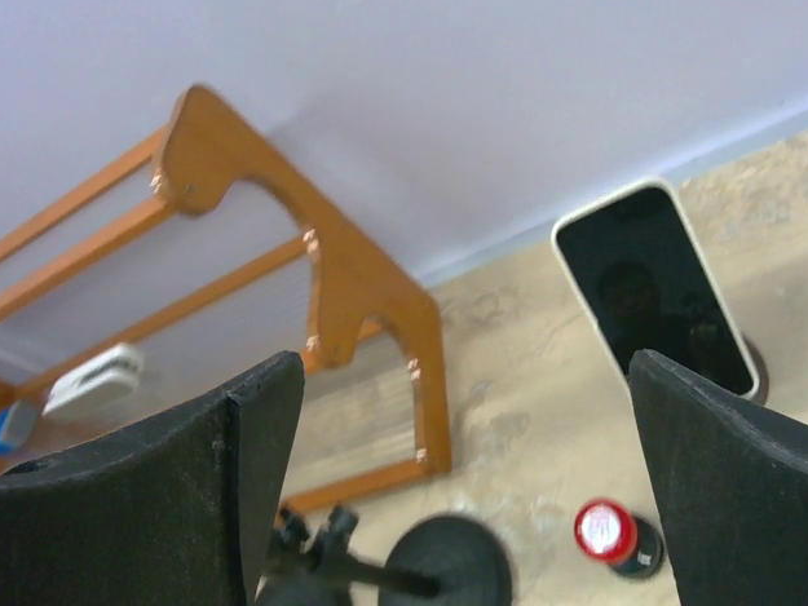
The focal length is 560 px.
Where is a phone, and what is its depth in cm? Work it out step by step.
Pixel: (627, 250)
Endpoints: (601, 334), (712, 281)
Apparent size = √((712 - 601)² + (334 - 281)²) = 123 px
Real size ≈ 7.0 cm
Depth = focal length · real size / apparent size = 560 · 7.0 / 123 = 31.9 cm
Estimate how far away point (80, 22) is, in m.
0.383
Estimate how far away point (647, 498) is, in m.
0.391
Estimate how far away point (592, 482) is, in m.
0.417
